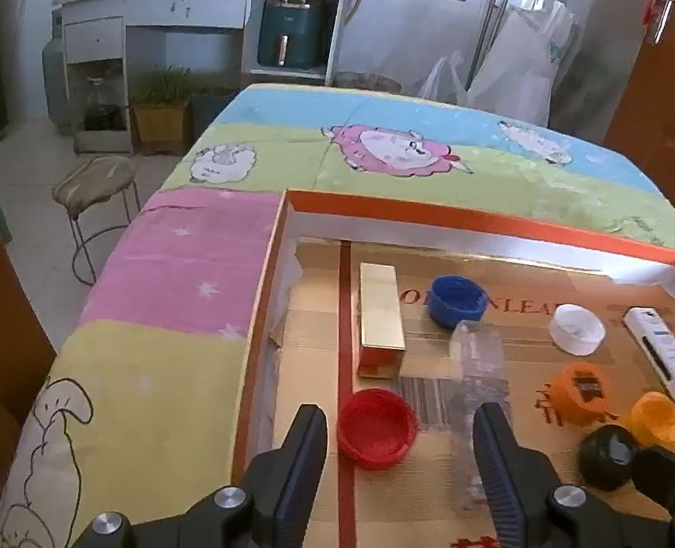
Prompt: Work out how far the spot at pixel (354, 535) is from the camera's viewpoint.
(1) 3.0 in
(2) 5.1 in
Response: (2)

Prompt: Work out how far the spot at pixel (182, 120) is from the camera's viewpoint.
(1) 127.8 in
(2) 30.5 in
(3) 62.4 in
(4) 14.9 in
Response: (3)

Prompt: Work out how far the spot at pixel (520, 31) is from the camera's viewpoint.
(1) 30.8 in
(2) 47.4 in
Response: (2)

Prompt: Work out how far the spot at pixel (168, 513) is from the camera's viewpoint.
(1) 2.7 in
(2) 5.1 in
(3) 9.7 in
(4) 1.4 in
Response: (2)

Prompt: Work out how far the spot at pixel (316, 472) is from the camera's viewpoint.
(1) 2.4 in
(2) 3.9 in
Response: (2)

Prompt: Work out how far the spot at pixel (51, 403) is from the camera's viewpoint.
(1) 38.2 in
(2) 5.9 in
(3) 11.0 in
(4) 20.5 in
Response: (2)

